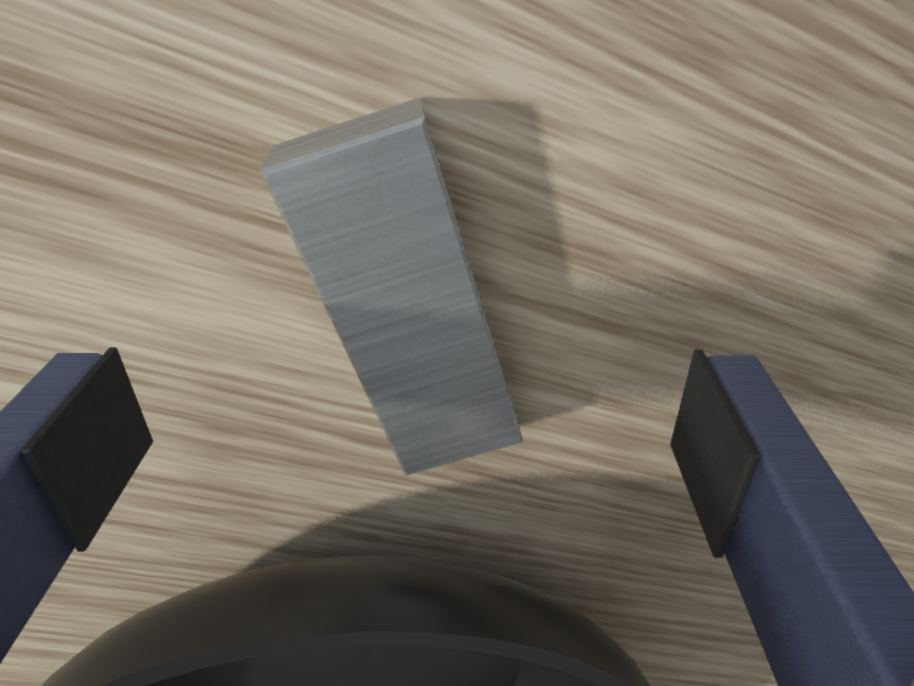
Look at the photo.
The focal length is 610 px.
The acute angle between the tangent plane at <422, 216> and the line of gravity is 90°.
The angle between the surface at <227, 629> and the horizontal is 87°.
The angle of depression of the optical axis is 57°.
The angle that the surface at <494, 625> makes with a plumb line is 3°.
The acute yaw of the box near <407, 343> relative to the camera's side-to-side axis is 74°.
